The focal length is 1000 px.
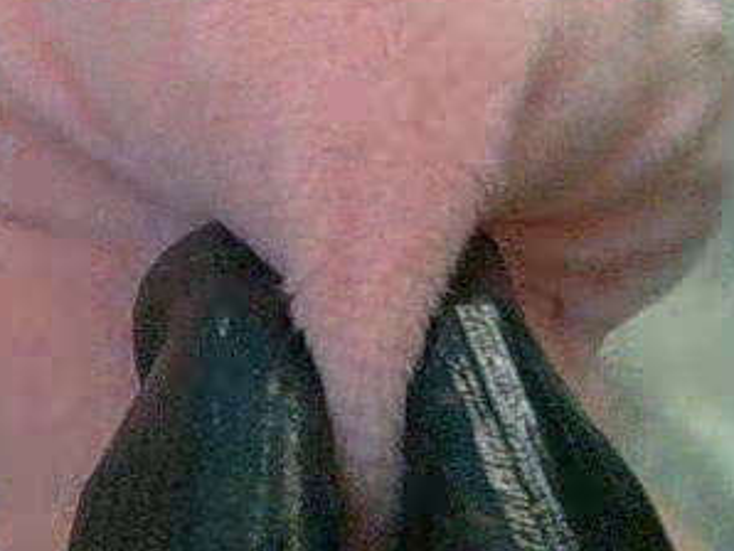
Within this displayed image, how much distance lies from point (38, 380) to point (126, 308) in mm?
12

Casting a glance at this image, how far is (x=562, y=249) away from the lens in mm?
107

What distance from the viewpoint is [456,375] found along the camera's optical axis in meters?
0.066

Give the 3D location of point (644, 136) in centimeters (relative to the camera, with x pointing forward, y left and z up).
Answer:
(10.3, -2.8, 1.4)

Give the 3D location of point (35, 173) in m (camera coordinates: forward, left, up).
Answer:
(0.102, 0.035, 0.011)

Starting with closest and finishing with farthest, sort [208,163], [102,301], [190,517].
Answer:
[190,517]
[208,163]
[102,301]

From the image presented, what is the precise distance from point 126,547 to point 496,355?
0.085 feet

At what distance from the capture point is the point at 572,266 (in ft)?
0.367

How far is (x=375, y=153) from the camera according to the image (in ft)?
0.230

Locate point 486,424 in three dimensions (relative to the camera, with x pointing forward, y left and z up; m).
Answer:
(0.064, -0.007, -0.009)

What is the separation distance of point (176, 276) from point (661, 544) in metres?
0.037

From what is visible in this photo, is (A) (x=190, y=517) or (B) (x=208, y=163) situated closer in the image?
(A) (x=190, y=517)

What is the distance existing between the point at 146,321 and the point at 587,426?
35 mm

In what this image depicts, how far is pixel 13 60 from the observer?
99mm

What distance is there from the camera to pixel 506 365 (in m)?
0.066

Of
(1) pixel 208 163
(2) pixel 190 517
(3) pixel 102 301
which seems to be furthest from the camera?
(3) pixel 102 301

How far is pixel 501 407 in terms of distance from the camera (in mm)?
65

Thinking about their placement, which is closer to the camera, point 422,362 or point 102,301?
point 422,362

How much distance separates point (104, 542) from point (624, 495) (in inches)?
1.27

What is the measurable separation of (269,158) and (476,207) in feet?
0.050

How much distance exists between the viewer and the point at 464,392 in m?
0.065

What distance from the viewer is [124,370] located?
0.339ft
